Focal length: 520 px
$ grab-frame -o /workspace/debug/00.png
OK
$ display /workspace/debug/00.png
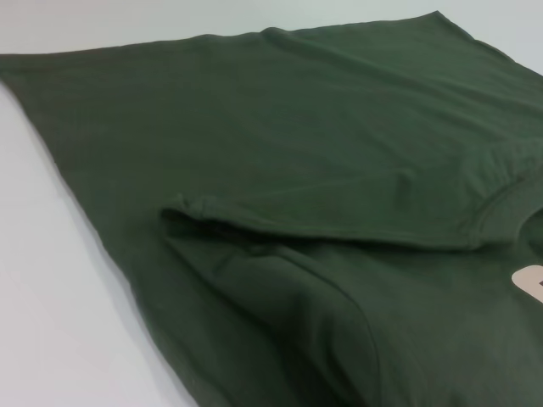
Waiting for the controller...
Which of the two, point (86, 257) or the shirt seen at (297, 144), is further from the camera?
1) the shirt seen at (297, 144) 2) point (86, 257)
1) the shirt seen at (297, 144)
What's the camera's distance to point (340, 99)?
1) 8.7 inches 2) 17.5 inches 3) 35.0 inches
2) 17.5 inches
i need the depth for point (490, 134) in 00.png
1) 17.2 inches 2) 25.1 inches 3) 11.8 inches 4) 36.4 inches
1) 17.2 inches
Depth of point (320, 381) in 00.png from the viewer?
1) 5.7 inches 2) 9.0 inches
2) 9.0 inches
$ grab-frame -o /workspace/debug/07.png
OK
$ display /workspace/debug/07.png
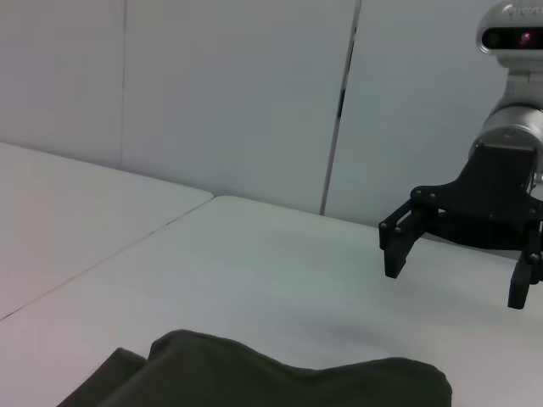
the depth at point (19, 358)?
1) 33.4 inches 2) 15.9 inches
2) 15.9 inches
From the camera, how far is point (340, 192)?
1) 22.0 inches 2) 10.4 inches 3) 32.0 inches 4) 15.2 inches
3) 32.0 inches
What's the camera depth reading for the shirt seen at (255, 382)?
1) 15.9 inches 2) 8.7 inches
1) 15.9 inches
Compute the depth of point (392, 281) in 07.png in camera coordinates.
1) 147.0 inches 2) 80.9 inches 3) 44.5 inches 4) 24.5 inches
4) 24.5 inches
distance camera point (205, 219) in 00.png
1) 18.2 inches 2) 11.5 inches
2) 11.5 inches
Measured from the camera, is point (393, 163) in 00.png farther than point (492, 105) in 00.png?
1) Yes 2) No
2) No
